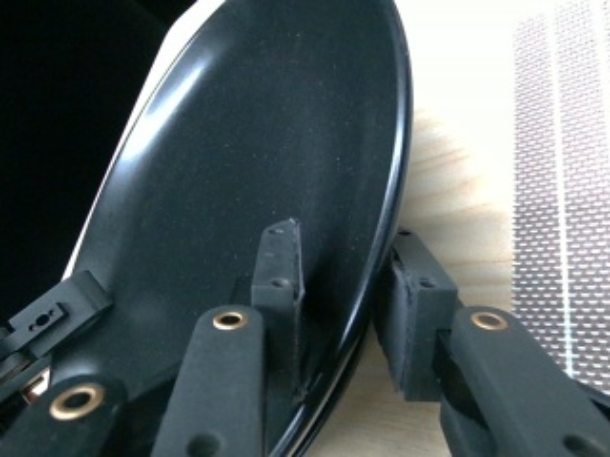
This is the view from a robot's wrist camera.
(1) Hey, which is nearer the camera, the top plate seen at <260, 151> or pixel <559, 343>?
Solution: Pixel <559, 343>.
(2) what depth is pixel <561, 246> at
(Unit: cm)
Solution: Roughly 11.3 centimetres.
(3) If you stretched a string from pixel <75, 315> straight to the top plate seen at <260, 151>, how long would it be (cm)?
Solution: Roughly 12.1 centimetres.
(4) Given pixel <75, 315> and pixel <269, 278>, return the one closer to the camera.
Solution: Pixel <269, 278>.
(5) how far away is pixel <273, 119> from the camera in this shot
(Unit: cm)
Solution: Roughly 18.1 centimetres.
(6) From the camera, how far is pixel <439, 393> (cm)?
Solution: Roughly 7.6 centimetres.
